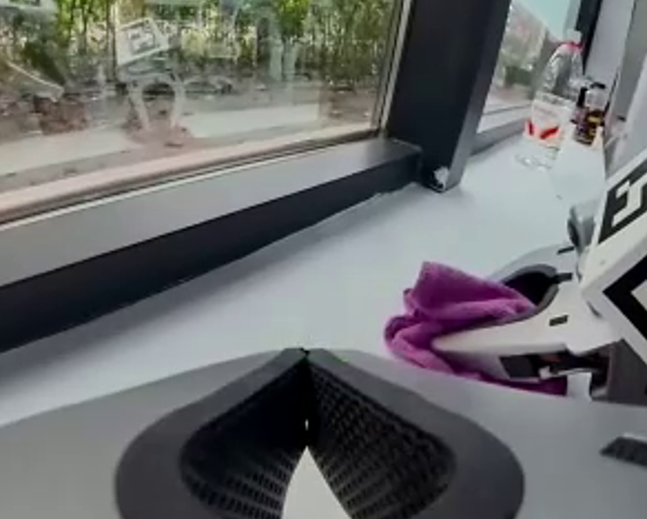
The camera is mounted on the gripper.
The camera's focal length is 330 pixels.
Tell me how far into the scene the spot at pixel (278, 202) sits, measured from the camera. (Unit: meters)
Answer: 0.287
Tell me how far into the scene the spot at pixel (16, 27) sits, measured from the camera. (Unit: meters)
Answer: 0.138
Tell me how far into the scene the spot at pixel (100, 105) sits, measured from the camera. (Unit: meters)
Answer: 0.214
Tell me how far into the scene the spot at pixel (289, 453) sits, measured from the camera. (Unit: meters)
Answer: 0.107
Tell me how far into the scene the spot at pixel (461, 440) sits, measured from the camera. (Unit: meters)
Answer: 0.064
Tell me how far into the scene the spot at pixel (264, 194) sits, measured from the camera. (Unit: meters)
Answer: 0.284
